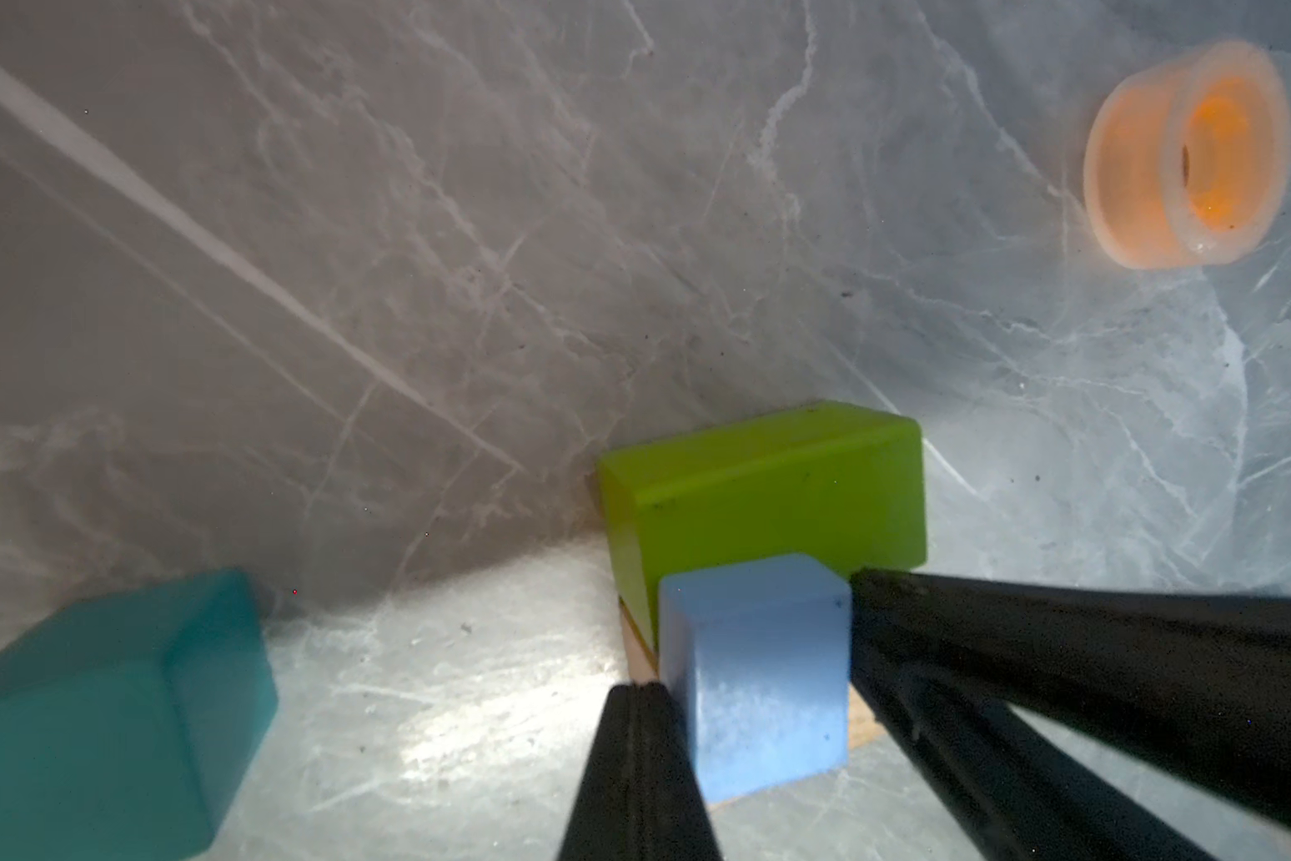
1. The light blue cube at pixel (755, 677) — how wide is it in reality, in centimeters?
3.0 centimeters
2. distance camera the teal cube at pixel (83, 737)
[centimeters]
7.5 centimeters
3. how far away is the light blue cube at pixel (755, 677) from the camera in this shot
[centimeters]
8.7 centimeters
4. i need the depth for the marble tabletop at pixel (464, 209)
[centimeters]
11.0 centimeters
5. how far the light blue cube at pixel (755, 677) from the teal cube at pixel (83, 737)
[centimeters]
9.4 centimeters
